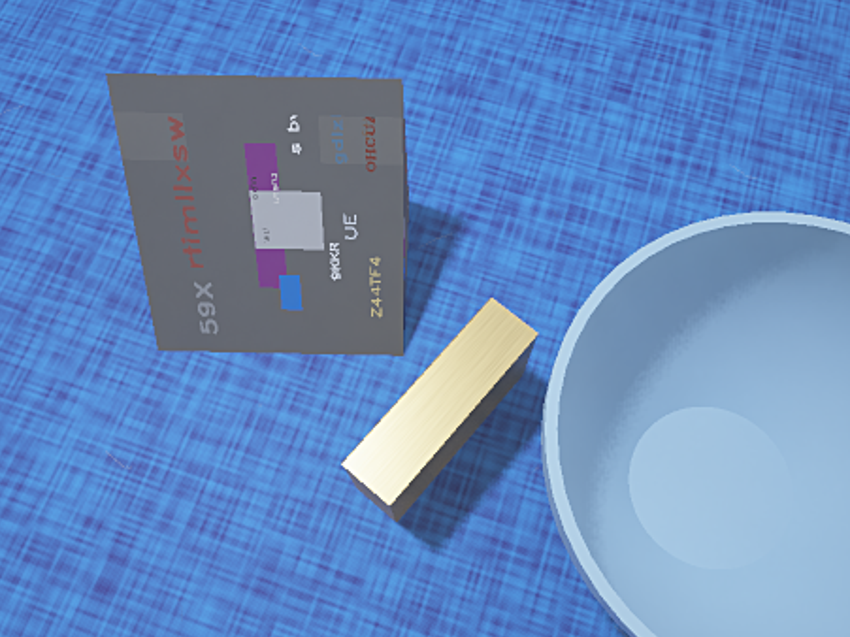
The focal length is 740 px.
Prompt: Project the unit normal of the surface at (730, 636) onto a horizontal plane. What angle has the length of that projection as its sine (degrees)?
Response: 56 degrees

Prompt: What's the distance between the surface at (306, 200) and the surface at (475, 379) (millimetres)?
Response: 91 mm

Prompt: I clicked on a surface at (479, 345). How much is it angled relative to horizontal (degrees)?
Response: 0 degrees

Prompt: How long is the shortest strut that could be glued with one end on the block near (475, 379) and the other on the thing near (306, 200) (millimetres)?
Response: 21 mm

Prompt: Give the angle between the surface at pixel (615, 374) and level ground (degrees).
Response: 54 degrees

